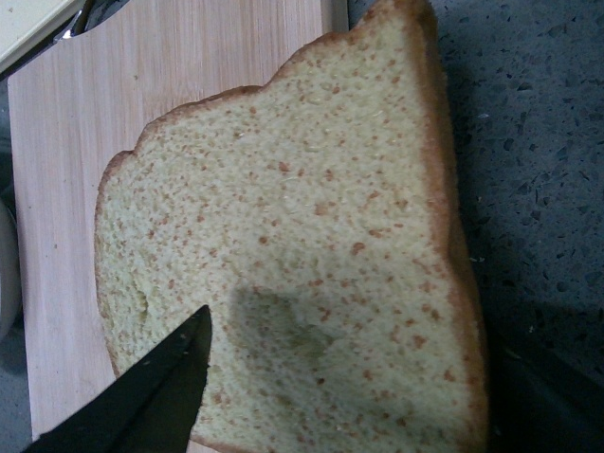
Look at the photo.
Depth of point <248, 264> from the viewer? 102 mm.
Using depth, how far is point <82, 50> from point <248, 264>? 171 mm.
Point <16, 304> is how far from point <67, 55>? 164 mm.
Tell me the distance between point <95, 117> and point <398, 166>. 176 mm.
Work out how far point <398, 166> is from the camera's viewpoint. 77 mm.
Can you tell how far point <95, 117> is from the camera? 192 mm.
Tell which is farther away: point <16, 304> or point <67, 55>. Point <16, 304>.
